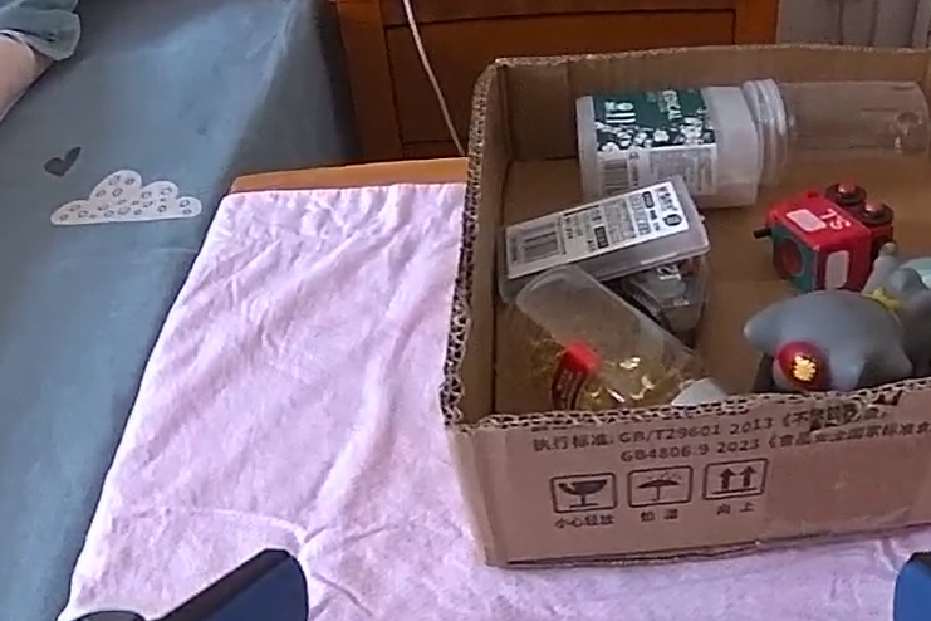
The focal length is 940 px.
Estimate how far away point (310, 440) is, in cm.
36.8
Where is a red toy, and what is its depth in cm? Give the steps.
Location: (819, 241)
Edges: (765, 239), (892, 235)
Size in pixels = sqrt((892 - 765)**2 + (239 - 235)**2) = 127 px
Physical size ~ 5.6 cm
Depth = focal length * physical size / size in pixels = 940 * 5.6 / 127 = 41.4 cm
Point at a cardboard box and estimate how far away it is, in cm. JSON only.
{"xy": [812, 463], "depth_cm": 29.1}
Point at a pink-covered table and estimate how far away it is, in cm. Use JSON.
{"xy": [312, 449], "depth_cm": 36.5}
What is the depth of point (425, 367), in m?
0.396
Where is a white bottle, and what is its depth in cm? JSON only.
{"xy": [676, 142], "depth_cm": 42.1}
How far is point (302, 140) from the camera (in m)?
0.857
